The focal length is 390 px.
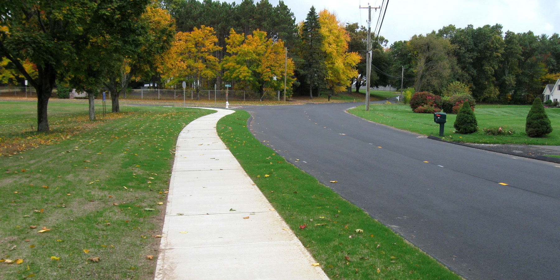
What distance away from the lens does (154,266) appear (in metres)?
4.29

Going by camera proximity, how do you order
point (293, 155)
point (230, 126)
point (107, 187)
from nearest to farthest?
point (107, 187), point (293, 155), point (230, 126)

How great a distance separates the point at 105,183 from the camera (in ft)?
26.0

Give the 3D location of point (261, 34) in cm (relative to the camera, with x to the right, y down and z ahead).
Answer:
(-253, -1465, 5394)

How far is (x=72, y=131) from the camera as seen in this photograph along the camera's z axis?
1709 centimetres

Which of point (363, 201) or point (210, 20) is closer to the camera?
point (363, 201)

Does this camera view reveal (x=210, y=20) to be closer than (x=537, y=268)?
No

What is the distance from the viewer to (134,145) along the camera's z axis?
43.2 ft

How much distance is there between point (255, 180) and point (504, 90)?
8520 cm

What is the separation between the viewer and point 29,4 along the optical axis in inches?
480

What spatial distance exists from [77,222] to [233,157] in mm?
5731

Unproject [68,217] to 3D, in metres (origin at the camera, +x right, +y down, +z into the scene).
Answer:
(-3.15, 1.15, 5.76)

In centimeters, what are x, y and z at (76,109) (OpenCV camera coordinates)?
(-1753, -261, 3334)

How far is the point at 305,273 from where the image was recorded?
4.15m

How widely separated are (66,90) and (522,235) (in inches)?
2344

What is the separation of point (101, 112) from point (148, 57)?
7.37 m

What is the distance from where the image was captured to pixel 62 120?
23594mm

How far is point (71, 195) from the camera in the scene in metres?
6.94

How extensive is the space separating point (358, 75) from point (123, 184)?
7371cm

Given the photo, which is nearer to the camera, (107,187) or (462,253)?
(462,253)

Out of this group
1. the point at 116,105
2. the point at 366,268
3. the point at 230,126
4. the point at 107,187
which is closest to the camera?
the point at 366,268

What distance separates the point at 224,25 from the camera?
198ft

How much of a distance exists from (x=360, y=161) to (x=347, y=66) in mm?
60413
